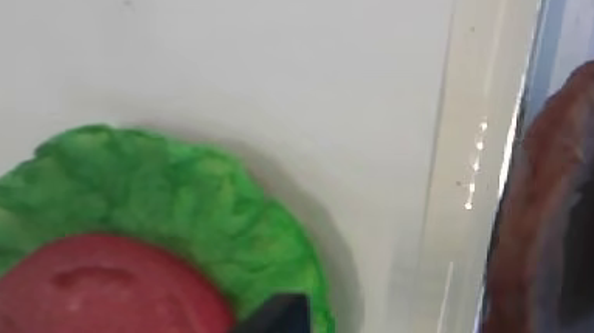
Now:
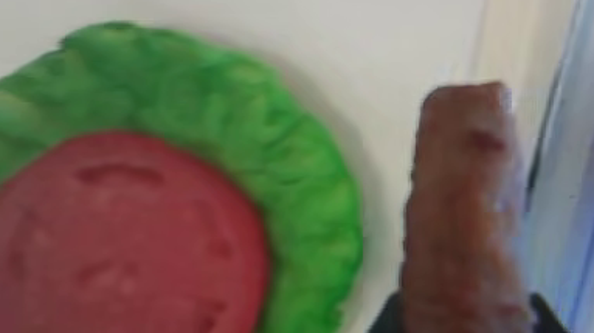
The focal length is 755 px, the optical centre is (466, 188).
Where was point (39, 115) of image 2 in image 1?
[17, 223]
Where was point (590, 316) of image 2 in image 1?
out of view
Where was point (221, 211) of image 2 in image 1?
[190, 304]
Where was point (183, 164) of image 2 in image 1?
[152, 261]
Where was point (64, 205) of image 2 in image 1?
[41, 309]
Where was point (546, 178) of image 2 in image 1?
hidden
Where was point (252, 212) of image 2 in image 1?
[222, 303]
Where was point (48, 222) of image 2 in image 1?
[27, 327]
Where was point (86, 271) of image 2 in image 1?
out of view
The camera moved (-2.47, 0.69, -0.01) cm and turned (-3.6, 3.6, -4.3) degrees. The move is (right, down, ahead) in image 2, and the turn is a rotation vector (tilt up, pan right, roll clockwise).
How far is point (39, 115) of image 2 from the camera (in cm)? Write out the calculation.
In image 1: (17, 223)
Lens distortion: small
With the camera's turn undone = (17, 223) rotated by (3.6, -3.6, 4.3) degrees = (-50, 139)
Parallax in x = -50 - 39 = -89 px
Pixels from centre = -50 - 466 = -516 px
Depth = (focal length * move right - pixels from centre * move ahead) / parallax = (755 * (-2.47) - (-516) * (-0.01)) / (-89) = (-1864.85 - 5.16) / (-89) = -1870.01 / (-89) = 21.0 cm
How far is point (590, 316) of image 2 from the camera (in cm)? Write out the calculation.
In image 1: out of view, so can't triangulate
Depth: about 24.5 cm
